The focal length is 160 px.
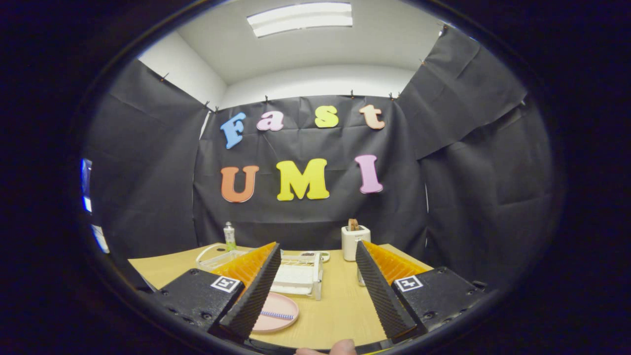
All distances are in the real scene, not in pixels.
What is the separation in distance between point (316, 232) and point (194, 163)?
1.167 metres

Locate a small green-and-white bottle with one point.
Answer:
(229, 236)

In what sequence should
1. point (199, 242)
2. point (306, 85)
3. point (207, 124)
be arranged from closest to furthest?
point (199, 242) < point (207, 124) < point (306, 85)

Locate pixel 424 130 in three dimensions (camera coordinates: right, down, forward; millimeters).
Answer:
(758, -425, 915)

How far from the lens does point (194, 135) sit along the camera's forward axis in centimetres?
100.1

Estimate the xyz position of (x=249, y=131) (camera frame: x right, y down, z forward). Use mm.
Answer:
(-578, -475, 1154)

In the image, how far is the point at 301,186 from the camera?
1047 millimetres

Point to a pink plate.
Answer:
(279, 308)

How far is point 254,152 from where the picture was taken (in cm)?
110.7

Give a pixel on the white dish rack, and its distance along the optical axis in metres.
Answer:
[300,276], 0.450 metres

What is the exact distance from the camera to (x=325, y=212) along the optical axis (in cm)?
100.2

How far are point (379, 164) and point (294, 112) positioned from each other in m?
0.835

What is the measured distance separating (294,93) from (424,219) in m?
1.738

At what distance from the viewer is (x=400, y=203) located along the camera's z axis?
101.0 centimetres

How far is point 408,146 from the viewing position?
3.521ft

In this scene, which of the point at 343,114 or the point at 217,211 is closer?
the point at 217,211

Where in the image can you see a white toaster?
[355, 241]

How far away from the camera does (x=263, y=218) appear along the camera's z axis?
981 millimetres

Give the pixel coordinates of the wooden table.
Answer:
(340,305)

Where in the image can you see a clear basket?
(215, 262)

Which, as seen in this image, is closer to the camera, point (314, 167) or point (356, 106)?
point (314, 167)

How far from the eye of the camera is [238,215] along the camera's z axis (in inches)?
38.58

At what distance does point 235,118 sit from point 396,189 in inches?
59.59
